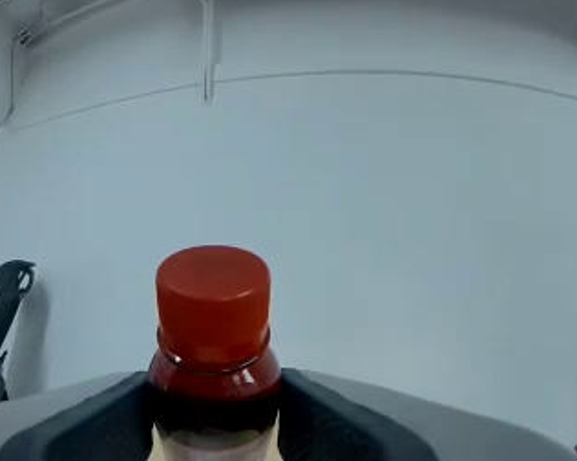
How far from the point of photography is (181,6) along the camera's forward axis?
56.59 inches

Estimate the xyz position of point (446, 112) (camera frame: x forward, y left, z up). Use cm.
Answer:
(113.6, -70.6, 50.4)

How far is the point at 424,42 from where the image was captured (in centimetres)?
123.5

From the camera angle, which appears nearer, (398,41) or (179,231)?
(179,231)

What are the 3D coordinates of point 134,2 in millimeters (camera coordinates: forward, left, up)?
(1445, 1005, 1669)

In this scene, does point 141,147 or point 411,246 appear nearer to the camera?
point 411,246

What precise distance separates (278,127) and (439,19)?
1141 mm

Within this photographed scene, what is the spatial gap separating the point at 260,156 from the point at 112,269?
82.9 cm

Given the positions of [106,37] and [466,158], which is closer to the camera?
[466,158]

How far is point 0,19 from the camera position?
42.84 inches

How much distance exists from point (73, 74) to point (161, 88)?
86.7cm

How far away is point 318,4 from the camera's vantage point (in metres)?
1.34

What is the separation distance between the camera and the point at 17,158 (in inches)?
50.24

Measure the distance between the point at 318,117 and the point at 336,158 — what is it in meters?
0.21

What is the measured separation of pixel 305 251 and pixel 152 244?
0.64 m

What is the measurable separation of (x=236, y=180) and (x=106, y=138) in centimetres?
81.1

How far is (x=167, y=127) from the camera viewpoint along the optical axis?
121.2 centimetres

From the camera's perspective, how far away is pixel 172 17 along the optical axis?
141.9 centimetres

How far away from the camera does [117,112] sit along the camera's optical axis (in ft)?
4.16

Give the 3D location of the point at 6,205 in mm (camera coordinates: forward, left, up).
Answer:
(1193, 1785, 176)

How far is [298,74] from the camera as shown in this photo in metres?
1.23
